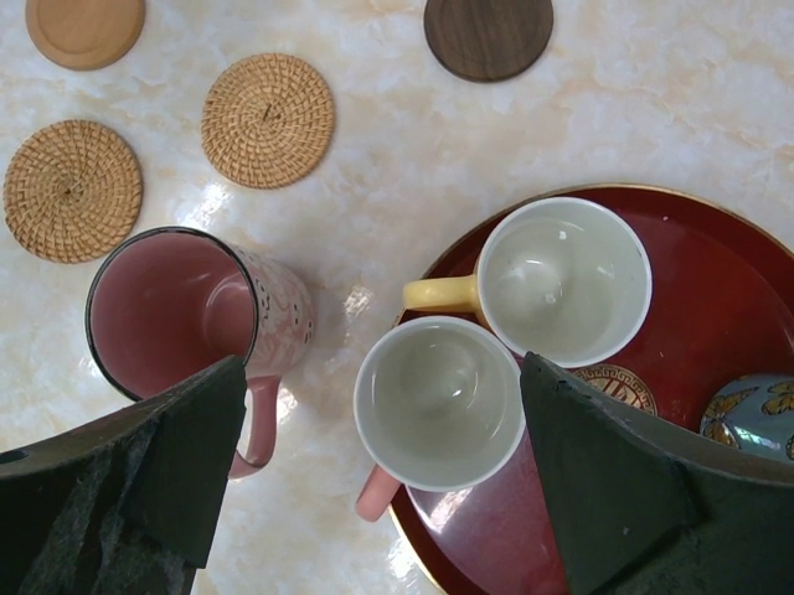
If a printed copy of the photo were rotated by 180 degrees once, where would the pink cup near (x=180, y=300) be, right or left?

right

Is a rightward sweep from the image centre the one that risks meeting the pink cup?

no

